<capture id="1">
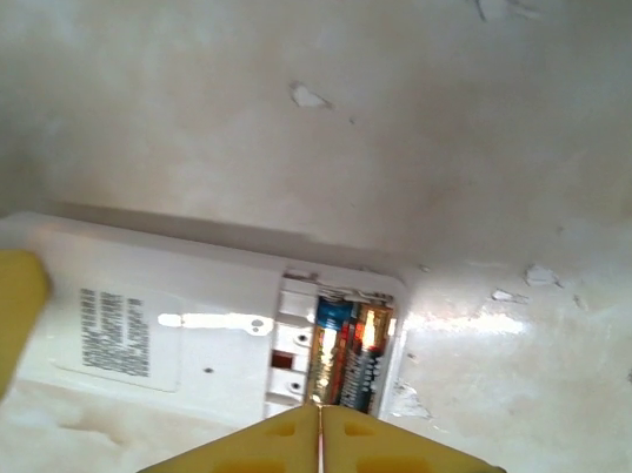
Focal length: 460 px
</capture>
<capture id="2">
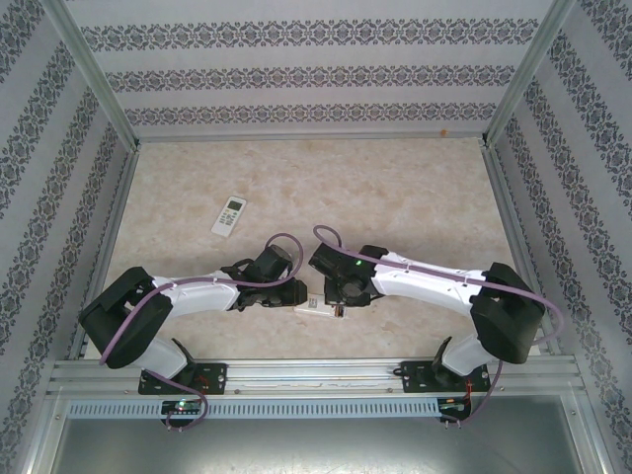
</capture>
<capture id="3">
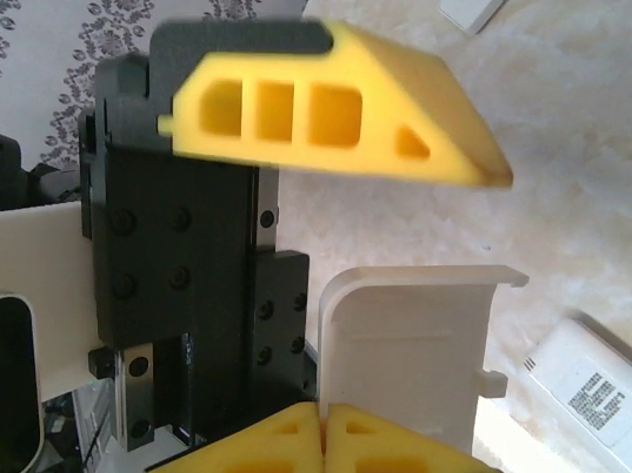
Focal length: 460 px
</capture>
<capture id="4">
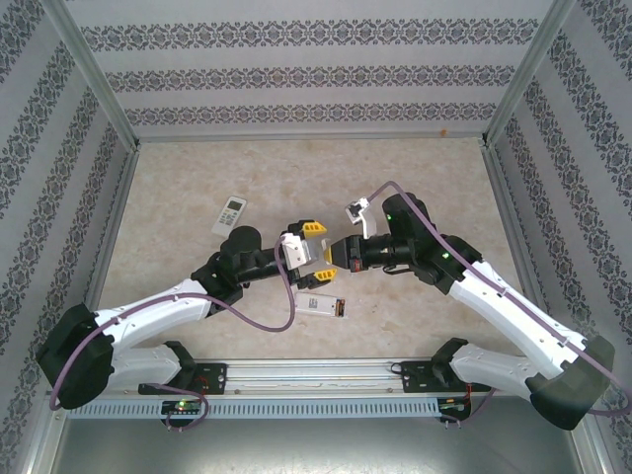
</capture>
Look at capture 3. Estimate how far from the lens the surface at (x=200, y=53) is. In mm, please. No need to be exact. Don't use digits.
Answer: eighty-nine millimetres
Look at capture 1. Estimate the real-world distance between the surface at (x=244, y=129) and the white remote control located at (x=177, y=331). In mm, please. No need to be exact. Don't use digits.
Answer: sixty millimetres
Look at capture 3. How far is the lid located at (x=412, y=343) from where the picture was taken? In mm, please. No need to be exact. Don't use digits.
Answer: ninety-four millimetres
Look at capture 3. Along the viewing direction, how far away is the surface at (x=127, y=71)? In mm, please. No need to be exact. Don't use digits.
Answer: ninety-eight millimetres
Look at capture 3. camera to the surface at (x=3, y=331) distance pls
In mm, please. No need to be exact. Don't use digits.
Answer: ninety-three millimetres
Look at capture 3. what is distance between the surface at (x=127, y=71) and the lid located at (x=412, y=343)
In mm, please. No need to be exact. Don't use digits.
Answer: eighty-two millimetres
